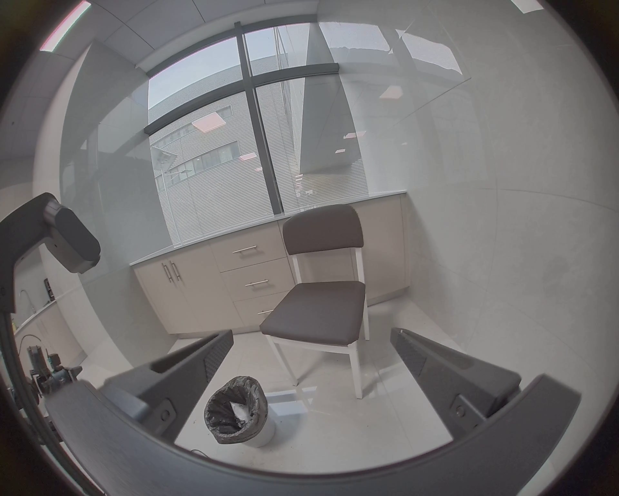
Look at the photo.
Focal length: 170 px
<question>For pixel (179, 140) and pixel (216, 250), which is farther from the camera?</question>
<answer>Pixel (179, 140) is the farther one.</answer>
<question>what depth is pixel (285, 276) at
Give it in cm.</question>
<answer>The depth is 101 centimetres.</answer>
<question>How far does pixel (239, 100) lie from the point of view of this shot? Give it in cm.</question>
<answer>I'd estimate 106 centimetres.</answer>
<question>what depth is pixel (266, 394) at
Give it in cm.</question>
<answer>Close to 68 centimetres.</answer>
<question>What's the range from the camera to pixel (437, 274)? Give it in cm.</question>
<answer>I'd say 78 centimetres.</answer>
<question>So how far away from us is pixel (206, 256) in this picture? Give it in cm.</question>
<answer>Somewhere near 94 centimetres.</answer>
